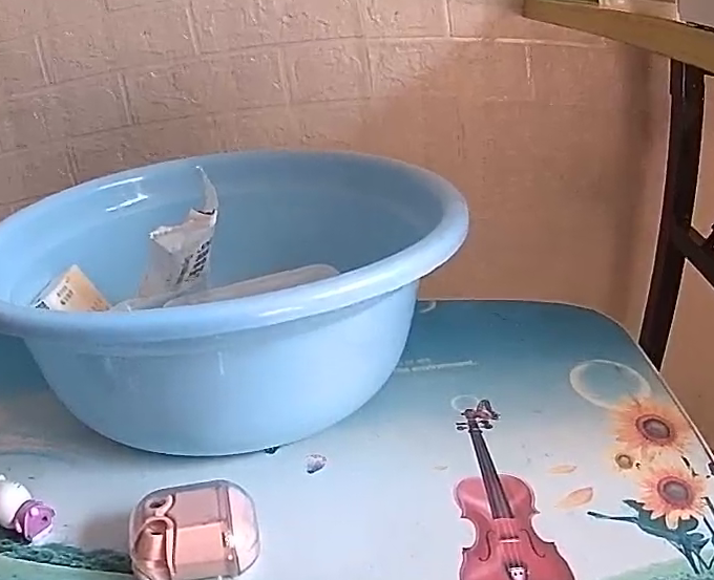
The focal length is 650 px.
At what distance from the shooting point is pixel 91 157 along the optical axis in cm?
78.6

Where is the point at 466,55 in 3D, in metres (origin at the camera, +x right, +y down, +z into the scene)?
(0.146, -0.286, 0.744)

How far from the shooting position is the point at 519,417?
0.317 m

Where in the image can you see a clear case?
[194,538]

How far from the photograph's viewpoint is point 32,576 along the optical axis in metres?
0.214

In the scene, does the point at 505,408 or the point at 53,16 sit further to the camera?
the point at 53,16

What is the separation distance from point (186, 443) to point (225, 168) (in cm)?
22.1

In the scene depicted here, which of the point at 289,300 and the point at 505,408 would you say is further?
the point at 505,408

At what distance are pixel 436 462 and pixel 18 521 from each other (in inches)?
7.38

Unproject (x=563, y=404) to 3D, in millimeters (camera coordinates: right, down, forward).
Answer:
(112, 55, 329)

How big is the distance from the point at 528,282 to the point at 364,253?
535 mm

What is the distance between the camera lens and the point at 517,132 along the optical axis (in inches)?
30.89

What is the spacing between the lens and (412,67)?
2.461 ft

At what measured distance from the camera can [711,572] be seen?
22.2cm

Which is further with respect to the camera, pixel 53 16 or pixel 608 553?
pixel 53 16

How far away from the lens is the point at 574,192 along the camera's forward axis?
81.6cm

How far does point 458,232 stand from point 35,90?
0.688m

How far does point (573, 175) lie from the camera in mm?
807

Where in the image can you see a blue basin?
(213, 353)

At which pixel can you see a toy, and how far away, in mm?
(19,508), 230 mm
